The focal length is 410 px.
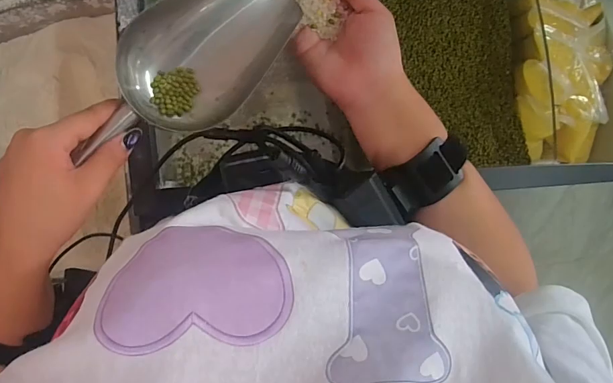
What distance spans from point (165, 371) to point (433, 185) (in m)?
0.210

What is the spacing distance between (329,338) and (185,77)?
0.225 meters

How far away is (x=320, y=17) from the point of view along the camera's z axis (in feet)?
1.020

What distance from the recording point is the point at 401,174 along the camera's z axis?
11.27 inches

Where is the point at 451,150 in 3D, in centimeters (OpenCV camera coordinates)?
(10.4, -2.9, 28.1)

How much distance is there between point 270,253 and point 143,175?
31.4 cm

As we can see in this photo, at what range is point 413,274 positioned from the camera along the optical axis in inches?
6.79

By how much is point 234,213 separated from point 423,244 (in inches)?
3.92

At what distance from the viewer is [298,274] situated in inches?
6.56

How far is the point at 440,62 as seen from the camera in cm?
58.9

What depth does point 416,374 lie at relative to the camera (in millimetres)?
142

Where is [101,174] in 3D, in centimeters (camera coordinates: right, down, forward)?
(-12.4, -1.2, 23.0)

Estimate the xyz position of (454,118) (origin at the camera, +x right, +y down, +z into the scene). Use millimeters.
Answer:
(238, -113, 617)

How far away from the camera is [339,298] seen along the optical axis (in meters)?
0.164

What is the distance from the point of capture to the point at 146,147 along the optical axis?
0.437 meters

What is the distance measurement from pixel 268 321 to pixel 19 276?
6.40 inches

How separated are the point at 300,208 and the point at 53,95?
49.9 centimetres

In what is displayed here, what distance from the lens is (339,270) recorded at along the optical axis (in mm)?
170
